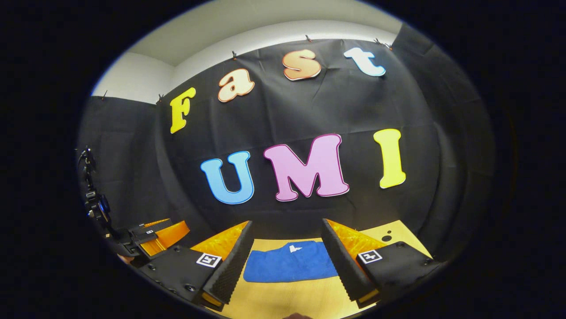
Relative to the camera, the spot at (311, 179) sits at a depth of 25.3 in.
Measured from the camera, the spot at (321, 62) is 22.1 in away.
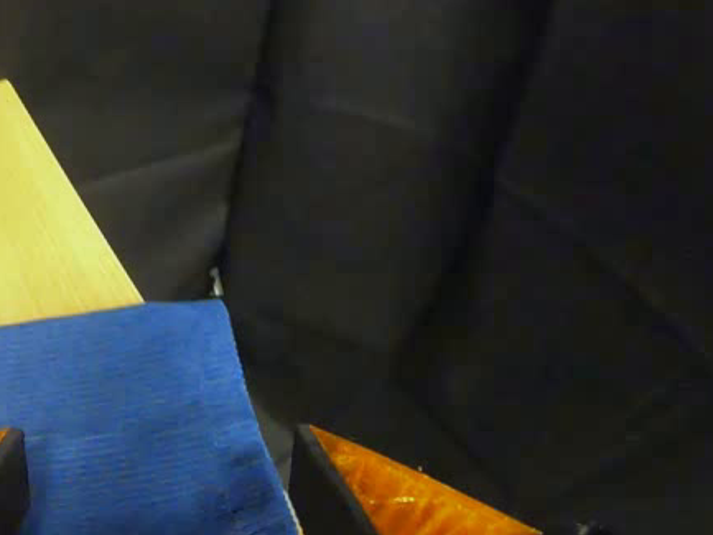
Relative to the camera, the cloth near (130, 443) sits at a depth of 5.9 in.
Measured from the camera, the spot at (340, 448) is 5.3 in away.
